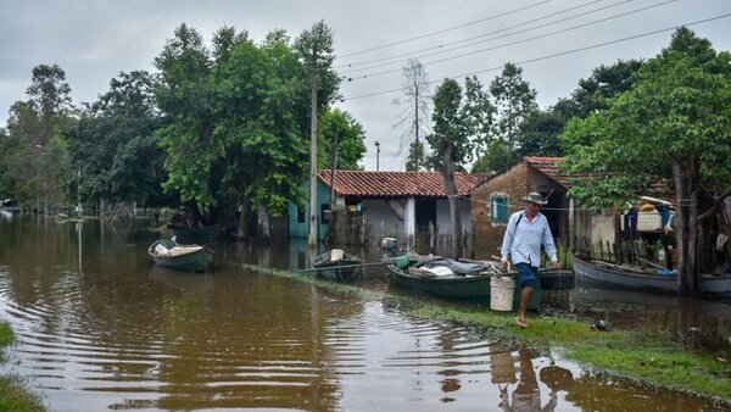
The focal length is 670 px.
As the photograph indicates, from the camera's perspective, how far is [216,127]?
3038 centimetres

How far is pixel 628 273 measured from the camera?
54.1ft

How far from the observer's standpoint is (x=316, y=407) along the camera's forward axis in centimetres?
643

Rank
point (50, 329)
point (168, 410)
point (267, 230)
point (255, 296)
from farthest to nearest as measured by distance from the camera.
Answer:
point (267, 230), point (255, 296), point (50, 329), point (168, 410)

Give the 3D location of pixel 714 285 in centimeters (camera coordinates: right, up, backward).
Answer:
(764, -175, -1476)

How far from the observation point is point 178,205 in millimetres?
40906

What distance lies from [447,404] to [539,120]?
117ft

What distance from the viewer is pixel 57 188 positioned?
244 feet

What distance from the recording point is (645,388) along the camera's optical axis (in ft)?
23.1

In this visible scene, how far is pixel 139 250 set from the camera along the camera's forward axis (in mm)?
29047

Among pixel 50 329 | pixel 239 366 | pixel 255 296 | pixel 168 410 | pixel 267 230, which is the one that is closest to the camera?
pixel 168 410

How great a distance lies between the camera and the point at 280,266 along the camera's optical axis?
73.0ft

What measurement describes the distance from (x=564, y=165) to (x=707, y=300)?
15.3 ft

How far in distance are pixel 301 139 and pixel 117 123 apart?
43.9 ft

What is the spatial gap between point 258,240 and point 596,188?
870 inches

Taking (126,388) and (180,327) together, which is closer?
(126,388)

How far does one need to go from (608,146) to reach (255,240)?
2296 cm

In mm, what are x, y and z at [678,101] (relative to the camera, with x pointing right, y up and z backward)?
(6386, 2129, -13773)

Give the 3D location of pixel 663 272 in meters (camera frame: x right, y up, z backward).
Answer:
(6.99, -1.56, -15.82)

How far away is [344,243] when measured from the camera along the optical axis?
1184 inches

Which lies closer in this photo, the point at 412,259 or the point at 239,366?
the point at 239,366

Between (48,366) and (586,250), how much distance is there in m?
16.2

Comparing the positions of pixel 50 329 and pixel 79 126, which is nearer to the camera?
pixel 50 329
